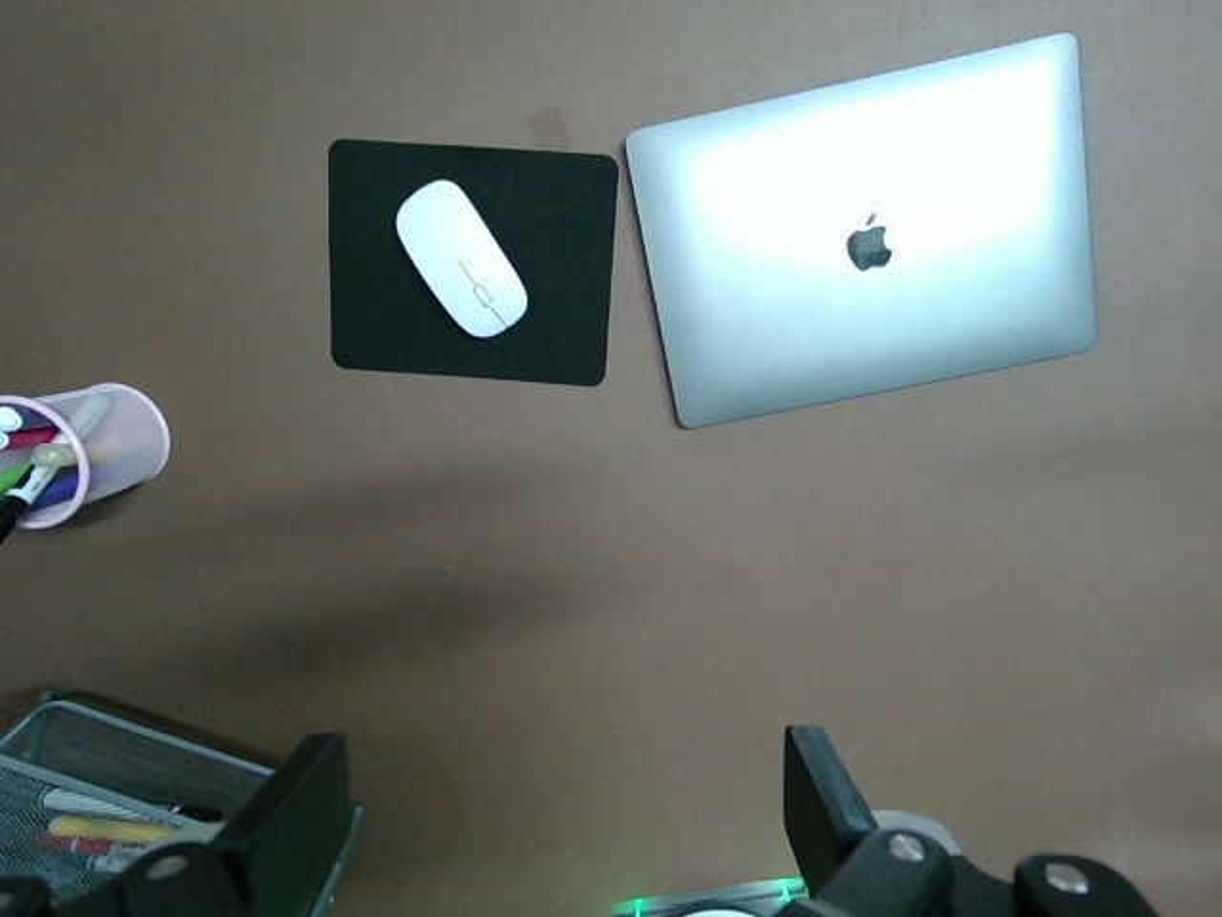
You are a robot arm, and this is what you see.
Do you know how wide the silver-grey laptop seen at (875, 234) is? Somewhere near 209 millimeters.
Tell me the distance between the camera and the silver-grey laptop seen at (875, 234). The camera is 512 millimeters from the silver-grey laptop seen at (875, 234).
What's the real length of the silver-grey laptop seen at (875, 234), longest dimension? I'd guess 301 millimeters.
